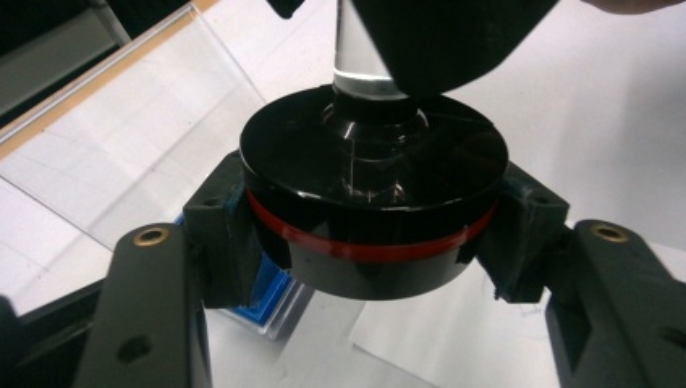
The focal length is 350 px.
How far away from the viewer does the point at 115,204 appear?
19.6cm

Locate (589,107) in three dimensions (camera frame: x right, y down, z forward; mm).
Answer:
(168, -58, 234)

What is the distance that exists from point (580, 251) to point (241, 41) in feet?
1.26

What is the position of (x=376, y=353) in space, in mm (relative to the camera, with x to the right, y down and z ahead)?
(16, 73, 158)

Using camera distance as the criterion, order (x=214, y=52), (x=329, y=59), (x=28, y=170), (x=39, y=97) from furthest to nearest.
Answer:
(x=39, y=97), (x=329, y=59), (x=214, y=52), (x=28, y=170)

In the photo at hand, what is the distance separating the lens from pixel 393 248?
0.07m

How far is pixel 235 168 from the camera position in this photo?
0.09 m

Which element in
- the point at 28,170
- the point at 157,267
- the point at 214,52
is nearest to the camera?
the point at 157,267

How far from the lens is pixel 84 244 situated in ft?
0.74

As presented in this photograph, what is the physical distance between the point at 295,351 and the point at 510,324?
10.0 cm

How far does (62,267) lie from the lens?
21.7cm

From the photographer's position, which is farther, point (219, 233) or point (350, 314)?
point (350, 314)

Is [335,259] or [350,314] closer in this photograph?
[335,259]

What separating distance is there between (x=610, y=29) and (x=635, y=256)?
0.32 meters

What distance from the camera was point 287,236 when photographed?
76 millimetres

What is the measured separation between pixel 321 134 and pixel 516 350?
0.436ft

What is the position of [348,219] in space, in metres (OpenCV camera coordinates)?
(0.001, 0.005, 0.067)

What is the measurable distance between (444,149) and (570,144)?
7.13 inches

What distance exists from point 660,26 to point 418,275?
351 mm

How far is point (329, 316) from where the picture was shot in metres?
0.17

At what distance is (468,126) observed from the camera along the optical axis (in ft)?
0.29

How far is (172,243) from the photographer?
0.07m

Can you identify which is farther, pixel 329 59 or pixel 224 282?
pixel 329 59
